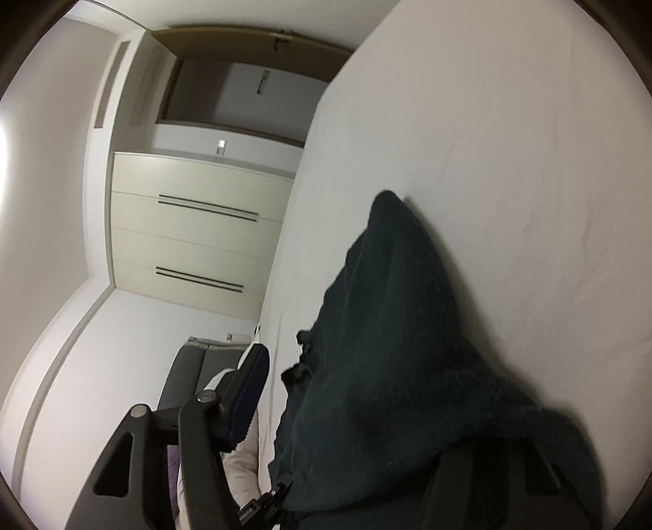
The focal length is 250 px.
### How far away does the spot at pixel (x=462, y=93) sit from the point where this was shot? Give it in millimeters. Number only.
97

### distance from the spot at pixel (x=279, y=155) to the sweater seen at (x=387, y=347)? Give it in millimeters. Number only. Answer "absent" if you can't see it.
2660

### The cream wardrobe seen at (x=195, y=228) vs the spot at pixel (x=217, y=396): how much deeper into the scene is the first? Give it in millimeters. Number only. Answer "absent" if you can't see it.
2009

### How far is the spot at pixel (x=162, y=252) from the spot at pixel (x=131, y=233)? Give it in millimeters. Number only.
435

### Where in the image do you see the bed sheet, and how far from the camera (in millimeters)? Answer "absent" if you can't see it.
(x=509, y=163), 71 mm

